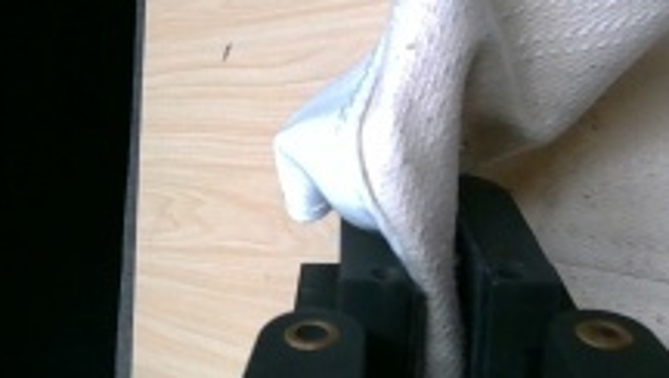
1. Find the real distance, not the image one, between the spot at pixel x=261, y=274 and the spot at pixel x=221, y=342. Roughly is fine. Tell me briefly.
Roughly 72mm in a straight line.
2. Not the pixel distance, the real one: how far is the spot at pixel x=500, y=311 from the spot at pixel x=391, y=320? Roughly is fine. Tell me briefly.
Around 13mm, point to point.
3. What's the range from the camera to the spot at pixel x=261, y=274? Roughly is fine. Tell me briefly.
The spot at pixel x=261, y=274 sits about 514mm away.
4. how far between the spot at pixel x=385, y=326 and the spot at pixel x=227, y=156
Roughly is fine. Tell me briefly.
Estimated: 466mm.
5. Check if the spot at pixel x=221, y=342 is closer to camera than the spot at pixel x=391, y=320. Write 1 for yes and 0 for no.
0
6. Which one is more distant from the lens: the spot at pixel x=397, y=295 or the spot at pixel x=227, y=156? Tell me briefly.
The spot at pixel x=227, y=156 is further away.
